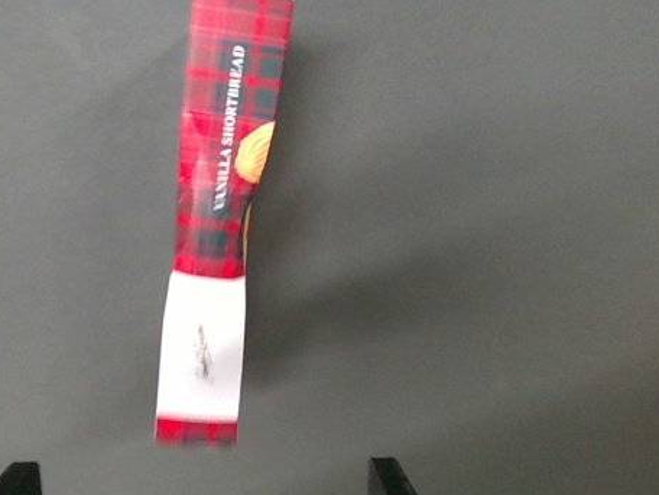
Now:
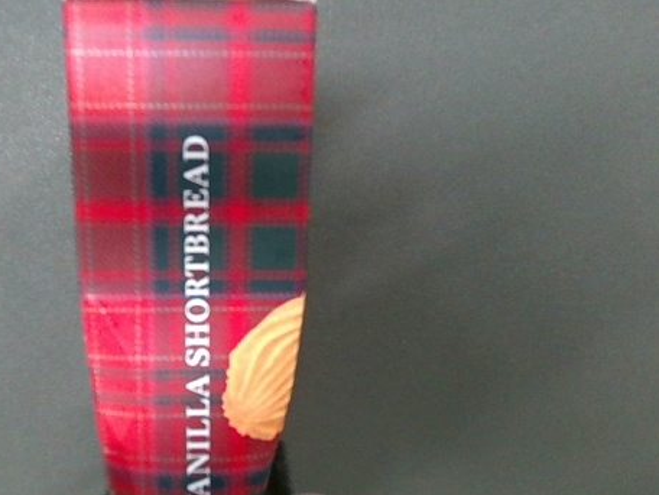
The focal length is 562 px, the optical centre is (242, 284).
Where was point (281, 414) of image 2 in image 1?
[259, 173]
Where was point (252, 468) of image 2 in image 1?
[243, 192]
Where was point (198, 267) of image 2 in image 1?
[232, 102]
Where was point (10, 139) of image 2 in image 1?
[118, 54]
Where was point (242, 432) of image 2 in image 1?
[241, 175]
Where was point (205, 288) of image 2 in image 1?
[234, 112]
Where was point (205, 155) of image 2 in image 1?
[242, 55]
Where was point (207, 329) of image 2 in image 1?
[232, 129]
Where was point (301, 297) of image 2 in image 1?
[273, 122]
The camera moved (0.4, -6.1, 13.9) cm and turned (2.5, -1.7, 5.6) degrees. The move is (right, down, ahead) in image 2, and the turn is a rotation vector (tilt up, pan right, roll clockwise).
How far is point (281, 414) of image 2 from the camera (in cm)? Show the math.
Same point in image 1: (259, 173)
Lens distortion: small
Corrected for the turn = (259, 173) rotated by (-2.5, 1.7, -5.6) degrees = (266, 196)
Shift in y = 196 - 414 = -218 px
Pixels from centre = 196 - 284 = -88 px
Depth = (focal length * move down - pixels from centre * move ahead) / shift = (562 * (-6.1) - (-88) * 13.9) / (-218) = (-3428.2 - (-1223.2)) / (-218) = -2205 / (-218) = 10.1 cm
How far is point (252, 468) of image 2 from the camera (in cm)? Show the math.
Same point in image 1: (243, 192)
Lens distortion: small
Corrected for the turn = (243, 192) rotated by (-2.5, 1.7, -5.6) degrees = (252, 216)
Shift in y = 216 - 468 = -252 px
Pixels from centre = 216 - 284 = -68 px
Depth = (focal length * move down - pixels from centre * move ahead) / shift = (562 * (-6.1) - (-68) * 13.9) / (-252) = (-3428.2 - (-945.2)) / (-252) = -2483 / (-252) = 9.9 cm
